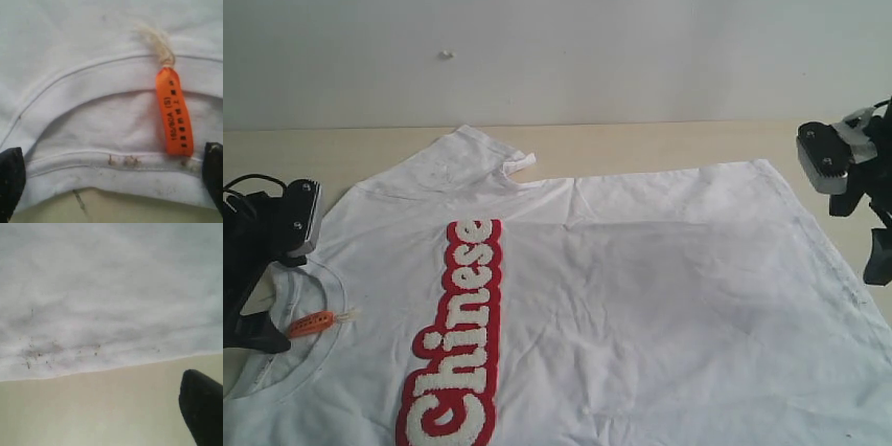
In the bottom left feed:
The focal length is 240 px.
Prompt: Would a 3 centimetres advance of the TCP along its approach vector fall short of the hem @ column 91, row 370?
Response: Yes.

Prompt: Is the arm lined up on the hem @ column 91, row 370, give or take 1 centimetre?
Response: No.

